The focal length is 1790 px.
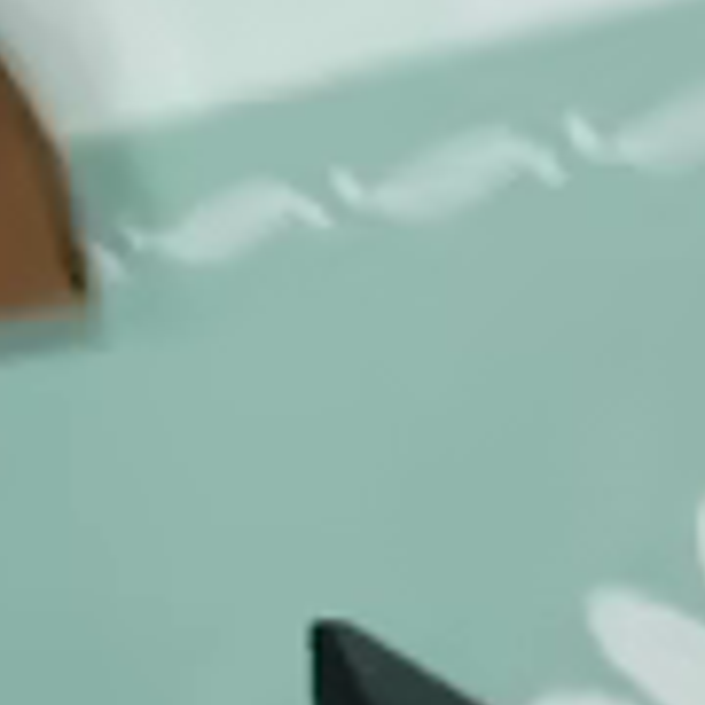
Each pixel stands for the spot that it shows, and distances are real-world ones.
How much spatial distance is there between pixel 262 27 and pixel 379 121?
24mm

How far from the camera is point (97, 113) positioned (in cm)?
29.5

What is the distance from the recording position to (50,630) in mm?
322

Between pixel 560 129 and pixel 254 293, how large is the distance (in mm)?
56

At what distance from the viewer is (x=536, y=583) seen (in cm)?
29.7

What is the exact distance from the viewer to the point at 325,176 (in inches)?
11.47

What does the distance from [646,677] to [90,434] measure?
99 millimetres

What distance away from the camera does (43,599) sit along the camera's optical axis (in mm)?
321

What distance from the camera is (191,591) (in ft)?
1.026

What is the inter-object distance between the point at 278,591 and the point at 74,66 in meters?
0.095

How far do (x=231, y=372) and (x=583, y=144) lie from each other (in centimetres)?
6.8

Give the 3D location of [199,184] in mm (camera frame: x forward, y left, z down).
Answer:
(295, 25, -28)

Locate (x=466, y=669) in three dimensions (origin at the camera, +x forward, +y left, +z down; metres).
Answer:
(0.303, -0.018, 0.052)

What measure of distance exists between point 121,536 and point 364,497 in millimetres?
45

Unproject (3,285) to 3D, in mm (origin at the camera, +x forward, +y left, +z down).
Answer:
(302, 59, -11)

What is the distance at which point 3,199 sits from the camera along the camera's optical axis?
29.8 centimetres

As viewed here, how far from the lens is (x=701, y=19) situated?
271 millimetres

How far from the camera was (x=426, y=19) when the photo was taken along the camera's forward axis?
279 millimetres
